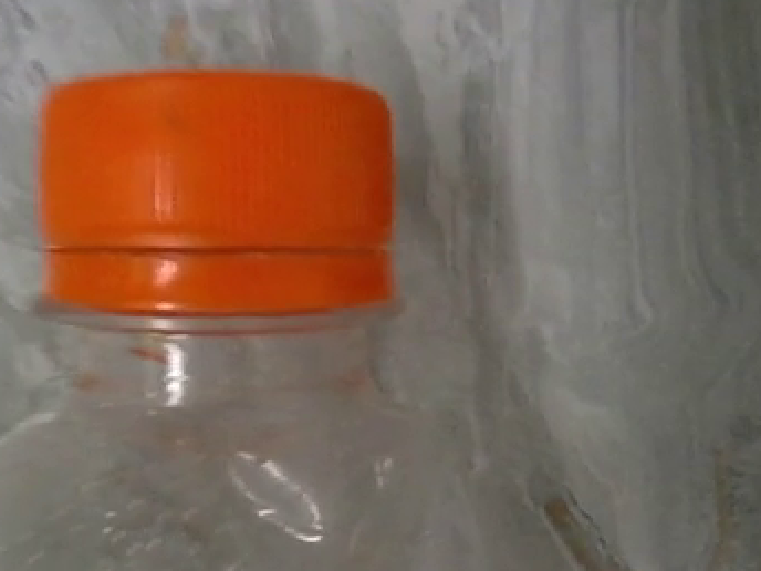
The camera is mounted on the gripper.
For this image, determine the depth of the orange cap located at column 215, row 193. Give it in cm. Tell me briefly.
The orange cap located at column 215, row 193 appears at a camera distance of 6.5 centimeters.

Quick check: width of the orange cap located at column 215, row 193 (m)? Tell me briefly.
For the orange cap located at column 215, row 193, the width is 0.018 meters.

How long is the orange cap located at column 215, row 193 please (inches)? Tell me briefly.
The longest measurement of the orange cap located at column 215, row 193 is around 1.2 inches.

